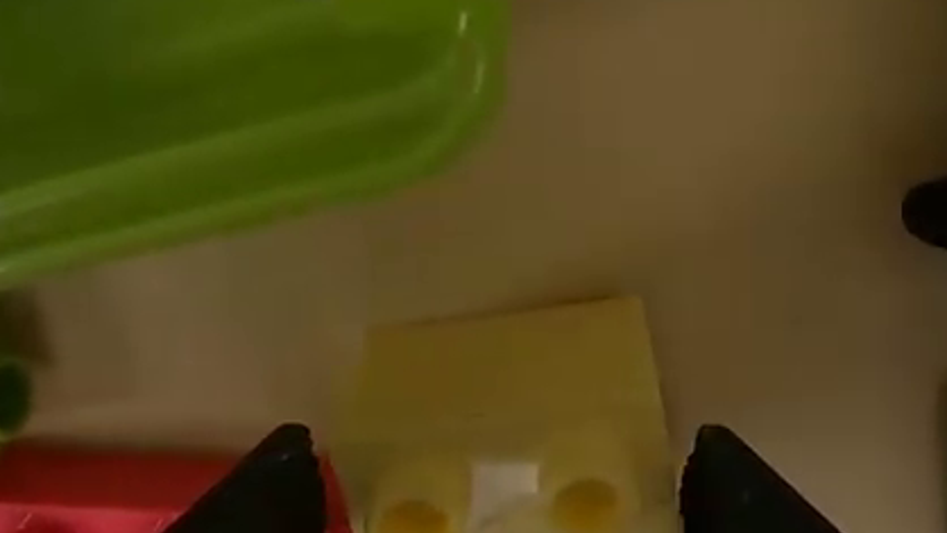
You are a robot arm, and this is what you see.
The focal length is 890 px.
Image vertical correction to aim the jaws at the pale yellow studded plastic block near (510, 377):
up
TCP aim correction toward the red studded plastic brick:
49 millimetres left / 6 millimetres down
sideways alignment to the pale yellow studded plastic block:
1 millimetre right
